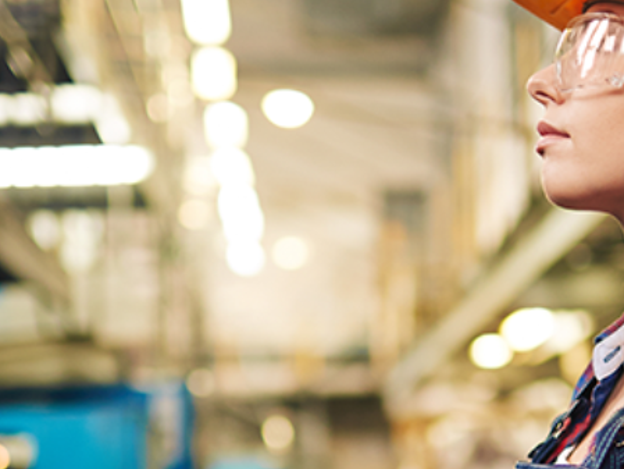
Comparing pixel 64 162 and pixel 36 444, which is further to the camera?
pixel 64 162

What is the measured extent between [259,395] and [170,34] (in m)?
17.5

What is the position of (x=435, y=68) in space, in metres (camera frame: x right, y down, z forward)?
(2.13, -2.84, 20.18)

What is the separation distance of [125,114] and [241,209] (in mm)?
10458

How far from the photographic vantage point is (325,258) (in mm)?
31478

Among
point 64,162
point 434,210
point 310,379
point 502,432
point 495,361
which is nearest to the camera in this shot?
point 64,162

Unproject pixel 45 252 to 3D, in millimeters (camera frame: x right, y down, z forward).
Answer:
(-1268, 87, 5551)

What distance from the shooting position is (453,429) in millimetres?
19670

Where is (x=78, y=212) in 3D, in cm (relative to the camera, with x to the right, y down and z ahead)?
(-175, -17, 879)

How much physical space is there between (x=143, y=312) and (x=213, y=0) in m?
6.84

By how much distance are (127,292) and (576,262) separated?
578cm

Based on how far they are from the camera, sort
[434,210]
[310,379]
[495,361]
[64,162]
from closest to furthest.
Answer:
[64,162], [495,361], [434,210], [310,379]

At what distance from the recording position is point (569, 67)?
159 centimetres

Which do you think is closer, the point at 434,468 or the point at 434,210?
the point at 434,468

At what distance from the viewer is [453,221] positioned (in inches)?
822

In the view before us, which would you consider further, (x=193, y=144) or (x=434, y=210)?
(x=434, y=210)

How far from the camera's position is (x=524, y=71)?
475 inches

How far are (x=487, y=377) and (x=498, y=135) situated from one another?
9008 mm

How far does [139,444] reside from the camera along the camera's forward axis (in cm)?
437

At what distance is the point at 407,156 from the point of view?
23378 mm

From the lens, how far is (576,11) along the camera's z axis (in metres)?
1.96

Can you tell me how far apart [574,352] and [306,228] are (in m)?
14.1

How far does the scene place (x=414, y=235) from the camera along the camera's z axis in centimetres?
2718
